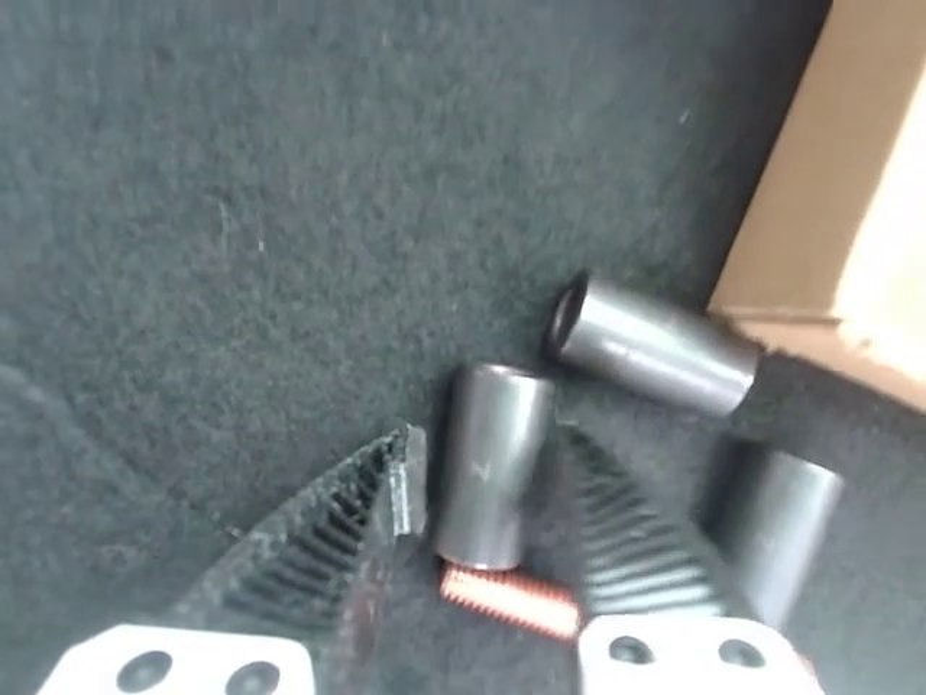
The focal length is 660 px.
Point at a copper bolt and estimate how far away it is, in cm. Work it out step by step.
Location: (499, 600)
Edges: (503, 620), (520, 571)
Size in pixels = √((520 - 503)² + (620 - 571)²) = 52 px
Actual size ≈ 1.0 cm
Depth = focal length × actual size / size in pixels = 660 × 1.0 / 52 = 12.7 cm
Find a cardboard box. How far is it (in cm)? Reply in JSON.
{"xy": [854, 217], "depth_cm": 10.5}
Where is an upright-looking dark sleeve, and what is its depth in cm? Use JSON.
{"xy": [491, 469], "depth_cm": 12.4}
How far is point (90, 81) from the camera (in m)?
0.13
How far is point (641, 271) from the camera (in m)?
0.14
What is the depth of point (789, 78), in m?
0.14
